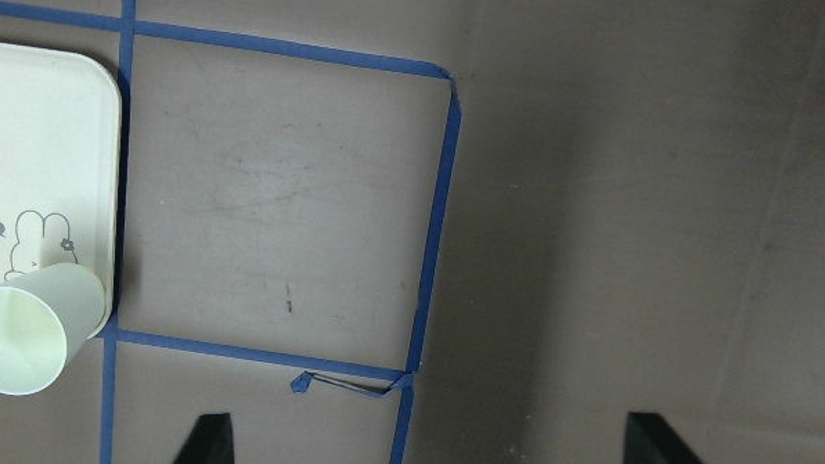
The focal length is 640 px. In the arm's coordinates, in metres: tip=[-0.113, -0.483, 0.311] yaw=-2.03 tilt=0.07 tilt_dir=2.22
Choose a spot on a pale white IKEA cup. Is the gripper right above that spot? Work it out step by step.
Pale white IKEA cup: pixel (20, 330)
Where the gripper would land: (418, 197)
Offset right in the picture ≈ -0.297 m
Offset up in the picture ≈ -0.091 m
Picture right, in the arm's axes = (cos(yaw), sin(yaw)) = (cos(-2.03), sin(-2.03)) = (-0.443, -0.896)
Picture up, in the arm's axes = (-sin(yaw), cos(yaw)) = (0.896, -0.443)
Move = offset right × picture right + offset up × picture up = -0.297 × (-0.443, -0.896) + (-0.091) × (0.896, -0.443) = (0.050, 0.306) m
New position = tip + move = (-0.113, -0.483) + (0.050, 0.306) = (-0.063, -0.177) m
Distance to move = √(0.050² + 0.306²) = 0.310 m
Lined up (within 0.02 m)? 0.310 ≥ 0.02, so no
